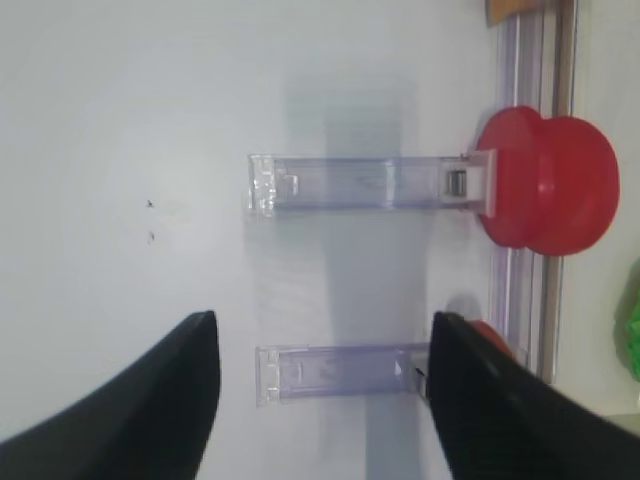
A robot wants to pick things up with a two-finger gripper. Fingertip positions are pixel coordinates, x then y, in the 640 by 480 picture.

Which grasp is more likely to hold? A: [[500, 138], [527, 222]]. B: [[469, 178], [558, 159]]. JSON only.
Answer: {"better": "B", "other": "too_narrow"}

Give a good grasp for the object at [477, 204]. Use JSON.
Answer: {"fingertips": [[460, 206], [567, 147]]}

